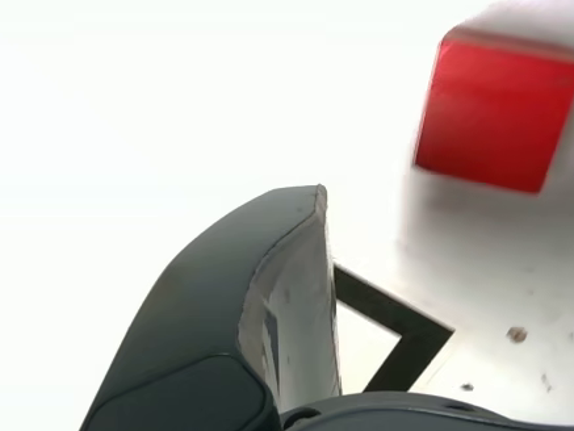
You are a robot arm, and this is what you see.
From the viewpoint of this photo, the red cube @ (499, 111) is 5.8 inches away.
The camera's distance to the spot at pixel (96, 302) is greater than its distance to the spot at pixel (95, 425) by 9.3 inches.
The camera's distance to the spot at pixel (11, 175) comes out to 11.3 inches.
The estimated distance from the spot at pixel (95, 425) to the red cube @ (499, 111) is 5.2 inches.
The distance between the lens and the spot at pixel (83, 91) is 9.8 inches.
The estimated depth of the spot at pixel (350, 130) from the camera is 8.2 inches.
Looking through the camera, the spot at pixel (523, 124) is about 5.8 inches away.
